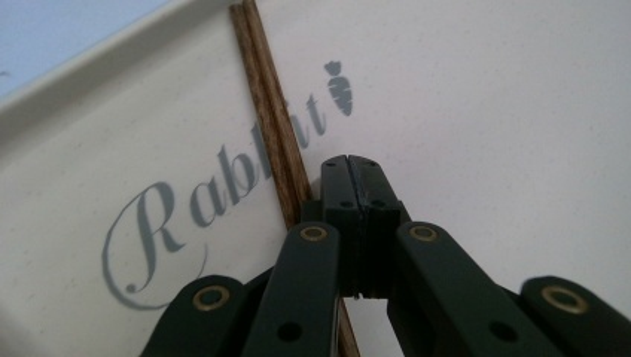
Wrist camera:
Query: What distance separates the point at (267, 189) from the camera?
Result: 10.6 cm.
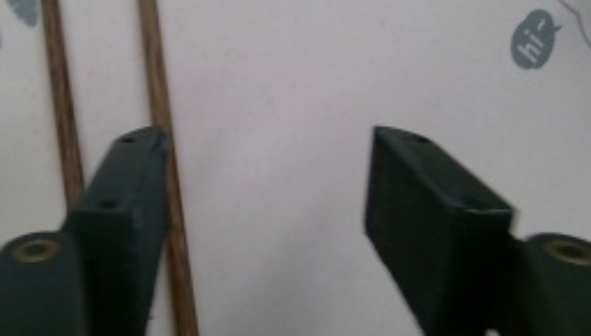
Query: What distance separates the point at (380, 201) from the camera?
Result: 10.4 cm.
